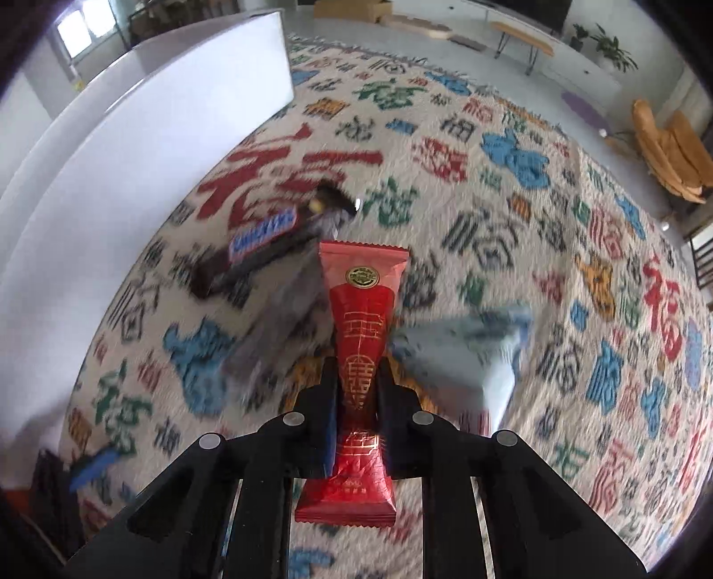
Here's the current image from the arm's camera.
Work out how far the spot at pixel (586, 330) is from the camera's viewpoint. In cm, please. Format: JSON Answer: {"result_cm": 14.2}
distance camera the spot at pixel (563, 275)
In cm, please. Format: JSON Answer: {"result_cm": 15.5}
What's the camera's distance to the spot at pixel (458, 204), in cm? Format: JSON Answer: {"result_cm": 17.3}
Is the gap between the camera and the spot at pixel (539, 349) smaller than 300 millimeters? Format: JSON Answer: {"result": true}
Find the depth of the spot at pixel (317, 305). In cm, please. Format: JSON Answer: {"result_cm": 15.1}
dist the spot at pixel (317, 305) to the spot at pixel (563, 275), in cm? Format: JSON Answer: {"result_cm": 17.3}
